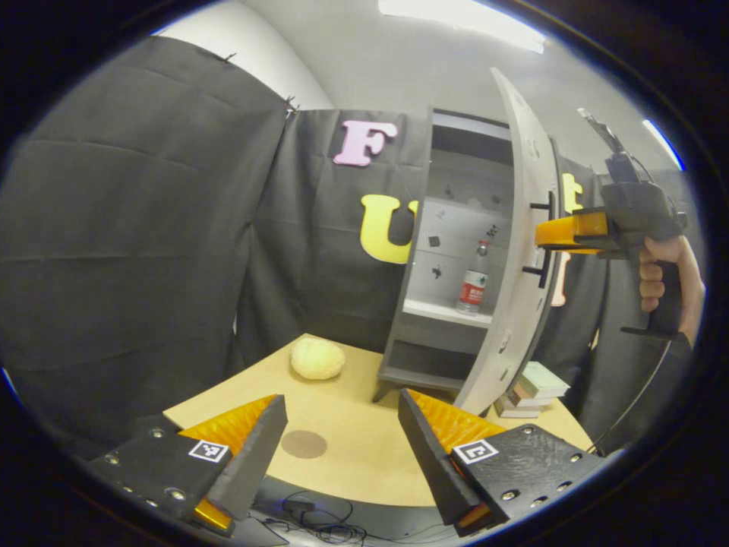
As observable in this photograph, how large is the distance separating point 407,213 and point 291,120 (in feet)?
3.136

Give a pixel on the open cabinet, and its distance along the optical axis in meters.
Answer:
[443, 251], 0.875 meters

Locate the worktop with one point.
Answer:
(351, 444)

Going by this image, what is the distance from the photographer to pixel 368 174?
1.089m

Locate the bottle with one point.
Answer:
(471, 286)

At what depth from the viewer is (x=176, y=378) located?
72.5cm

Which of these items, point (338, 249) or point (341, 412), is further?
point (338, 249)

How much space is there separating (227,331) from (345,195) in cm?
94.7

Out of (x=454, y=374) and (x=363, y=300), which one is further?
(x=363, y=300)

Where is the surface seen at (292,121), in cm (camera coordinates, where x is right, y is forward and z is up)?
(-39.7, 112.0, 102.9)

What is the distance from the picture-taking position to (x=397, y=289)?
1041 millimetres

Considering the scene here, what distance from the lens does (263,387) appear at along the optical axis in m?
0.618

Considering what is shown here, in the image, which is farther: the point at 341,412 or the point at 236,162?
the point at 236,162

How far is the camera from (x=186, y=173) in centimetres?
65.8

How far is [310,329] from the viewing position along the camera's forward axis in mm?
1139

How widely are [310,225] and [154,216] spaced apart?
70.5cm

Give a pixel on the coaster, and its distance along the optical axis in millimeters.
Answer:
(303, 444), 416 millimeters

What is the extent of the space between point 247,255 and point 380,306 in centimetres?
70.6

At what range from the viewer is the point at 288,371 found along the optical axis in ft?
2.449

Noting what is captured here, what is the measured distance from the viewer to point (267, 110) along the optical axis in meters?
0.966

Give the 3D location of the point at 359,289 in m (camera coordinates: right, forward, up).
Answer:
(-0.021, 1.069, -0.082)
